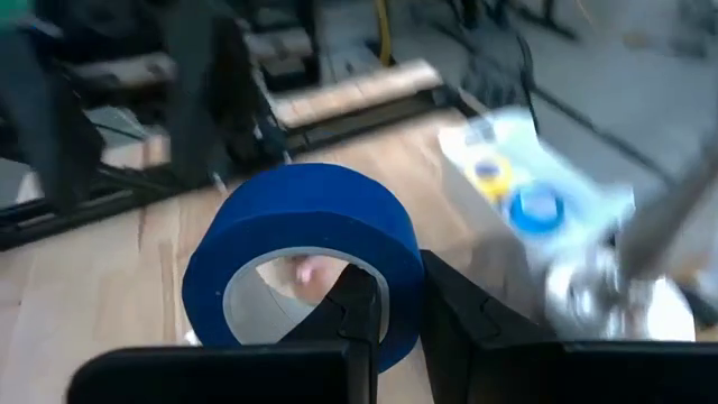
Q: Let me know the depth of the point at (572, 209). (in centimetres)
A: I'd estimate 43.5 centimetres.
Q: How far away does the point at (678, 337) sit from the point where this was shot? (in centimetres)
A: Approximately 31.7 centimetres.
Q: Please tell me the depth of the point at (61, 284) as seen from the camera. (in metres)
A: The depth is 0.453 metres.
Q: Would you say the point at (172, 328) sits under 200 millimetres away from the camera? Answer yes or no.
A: no
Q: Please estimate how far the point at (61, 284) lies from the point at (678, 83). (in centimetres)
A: approx 302.4 centimetres
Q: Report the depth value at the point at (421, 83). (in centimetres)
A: Maybe 70.9 centimetres.
